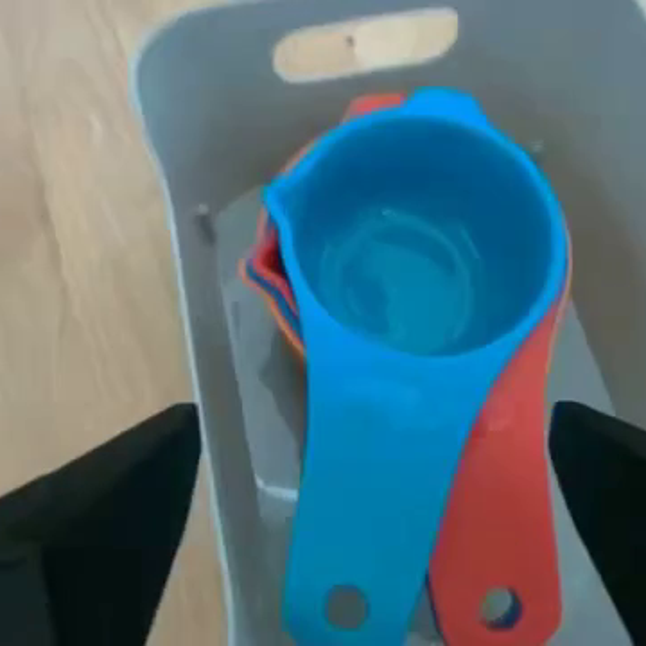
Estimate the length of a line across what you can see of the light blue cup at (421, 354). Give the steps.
Physical size ≈ 11.2 cm
Endpoints: (409, 98), (431, 550)
Size in pixels = sqrt((431 - 409)^2 + (550 - 98)^2) = 453 px
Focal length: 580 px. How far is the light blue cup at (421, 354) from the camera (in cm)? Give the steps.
Depth = focal length * physical size / size in pixels = 580 * 11.2 / 453 = 14.3 cm
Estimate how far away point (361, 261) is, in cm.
15.5
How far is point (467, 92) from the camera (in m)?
0.188
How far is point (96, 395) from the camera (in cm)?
19.7
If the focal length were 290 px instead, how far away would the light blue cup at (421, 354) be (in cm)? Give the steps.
Depth = focal length * physical size / size in pixels = 290 * 11.2 / 453 = 7.2 cm
